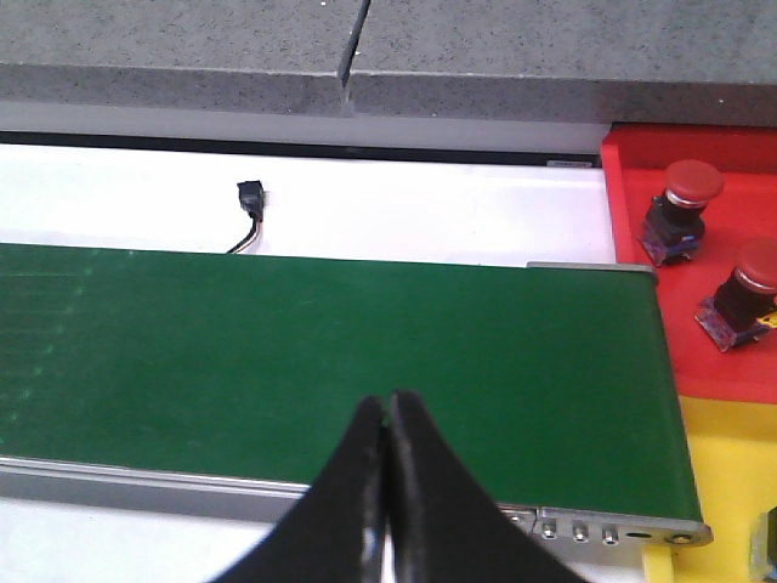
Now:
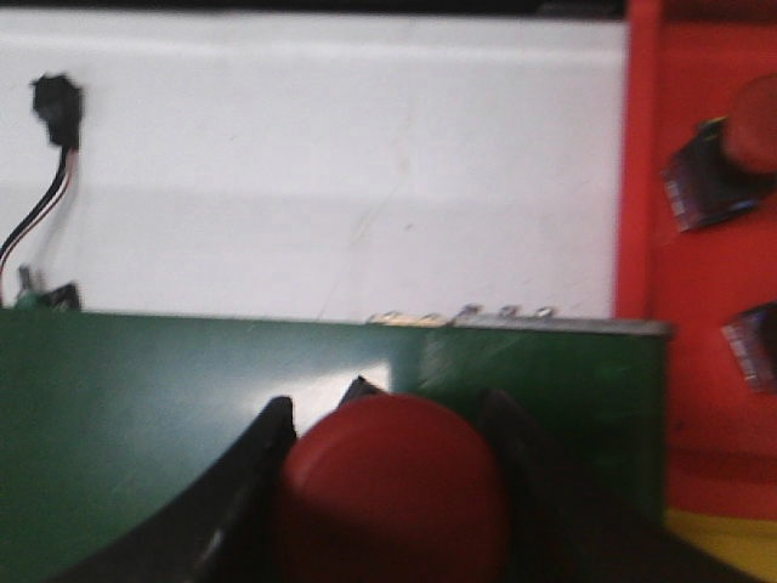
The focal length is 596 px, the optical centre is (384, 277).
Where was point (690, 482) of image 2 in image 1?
[682, 380]
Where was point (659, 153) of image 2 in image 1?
[633, 229]
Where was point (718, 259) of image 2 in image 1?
[679, 282]
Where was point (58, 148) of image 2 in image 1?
[251, 219]
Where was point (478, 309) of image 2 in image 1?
hidden
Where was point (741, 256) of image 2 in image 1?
[694, 281]
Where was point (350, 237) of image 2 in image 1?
hidden
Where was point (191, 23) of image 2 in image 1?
[335, 164]
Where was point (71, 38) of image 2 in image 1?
[258, 169]
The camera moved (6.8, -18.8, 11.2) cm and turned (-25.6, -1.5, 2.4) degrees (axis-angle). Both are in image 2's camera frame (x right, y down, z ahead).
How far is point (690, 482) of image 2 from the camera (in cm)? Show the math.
Same point in image 1: (682, 380)
Lens distortion: small
With the camera's turn undone = (682, 380) rotated by (25.6, 1.5, -2.4) degrees = (709, 94)
Disparity in y = 94 - 482 = -388 px
Pixels from centre = 94 - 277 = -183 px
Depth = (focal length * move down - pixels from centre * move ahead) / disparity = (596 * (-18.8) - (-183) * 11.2) / (-388) = (-11204.8 - (-2049.6)) / (-388) = -9155.2 / (-388) = 23.6 cm
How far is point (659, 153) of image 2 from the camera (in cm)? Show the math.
Same point in image 1: (633, 229)
Lens distortion: small
With the camera's turn undone = (633, 229) rotated by (25.6, 1.5, -2.4) degrees = (684, -86)
Disparity in y = -86 - 153 = -239 px
Pixels from centre = -86 - 277 = -363 px
Depth = (focal length * move down - pixels from centre * move ahead) / disparity = (596 * (-18.8) - (-363) * 11.2) / (-239) = (-11204.8 - (-4065.6)) / (-239) = -7139.2 / (-239) = 29.9 cm
